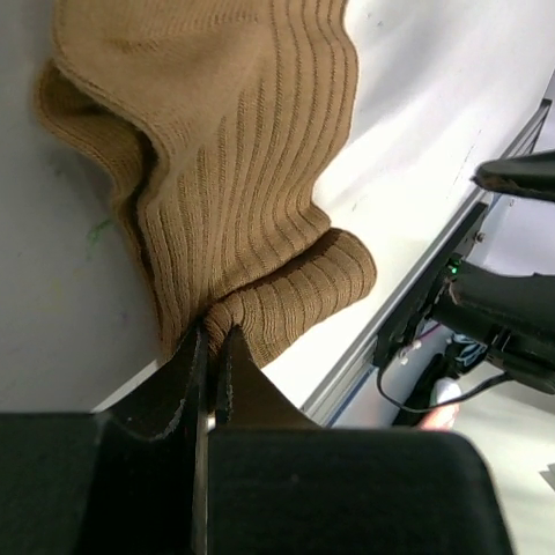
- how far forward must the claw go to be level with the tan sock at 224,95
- 1.4 centimeters
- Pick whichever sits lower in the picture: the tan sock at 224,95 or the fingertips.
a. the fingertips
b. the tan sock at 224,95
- a. the fingertips
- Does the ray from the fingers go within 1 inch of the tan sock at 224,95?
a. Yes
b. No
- b. No
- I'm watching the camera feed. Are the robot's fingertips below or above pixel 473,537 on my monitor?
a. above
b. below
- a. above
